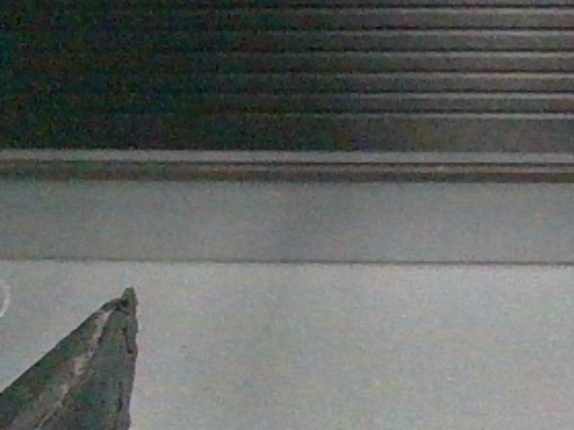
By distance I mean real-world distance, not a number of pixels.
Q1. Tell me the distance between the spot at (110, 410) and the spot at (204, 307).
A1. My estimate is 83.5 centimetres.

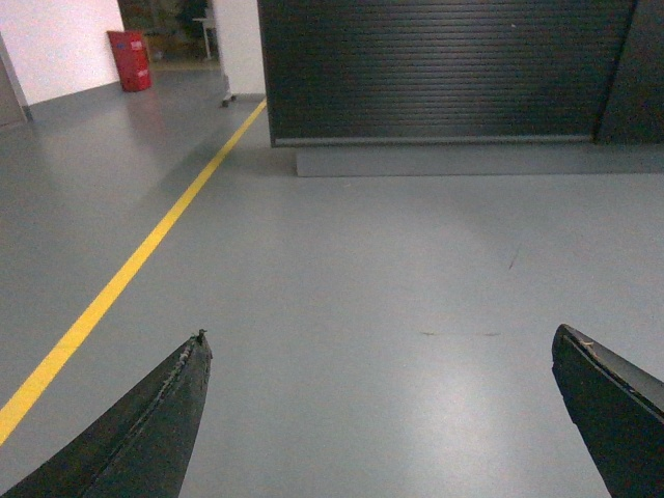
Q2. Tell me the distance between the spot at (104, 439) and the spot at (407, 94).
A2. My estimate is 176.9 centimetres.

